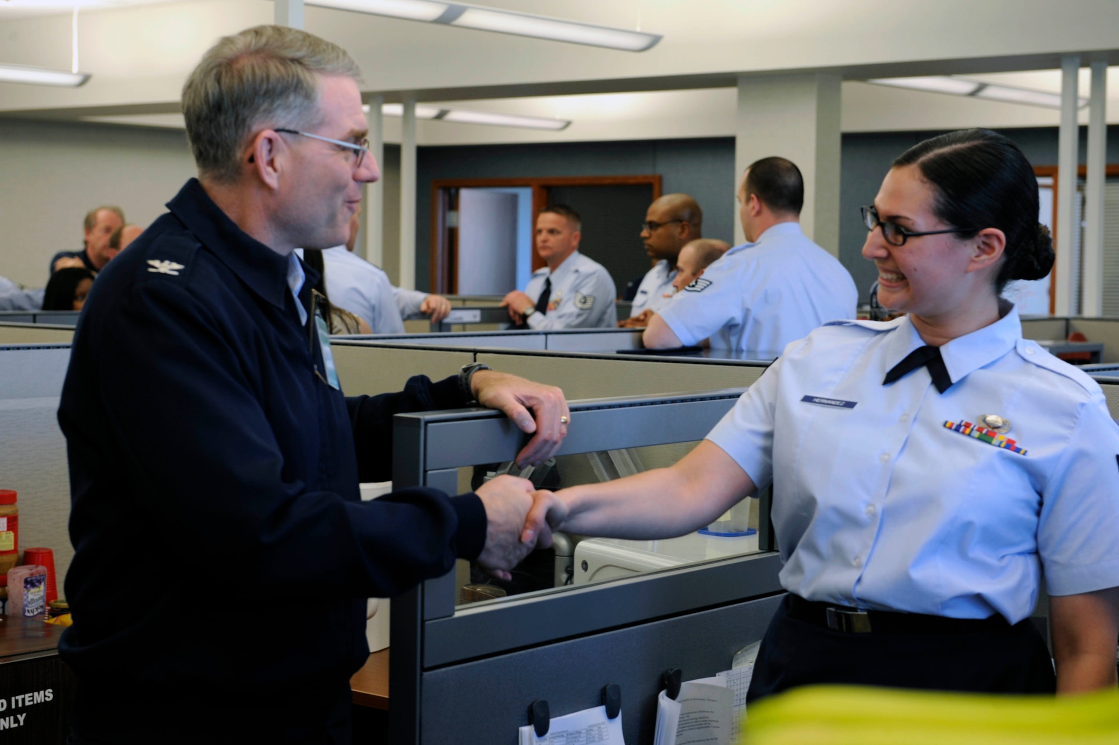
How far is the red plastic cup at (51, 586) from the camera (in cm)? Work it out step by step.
Opposite edges: (41, 547), (47, 602)
Physical span ~ 11.0 cm
Span in the image = sqrt((47 - 41)**2 + (602 - 547)**2) = 55 px
Focal length ~ 1080 px
Distance from the camera = focal length * physical span / span in the image = 1080 * 11.0 / 55 = 216.0 cm
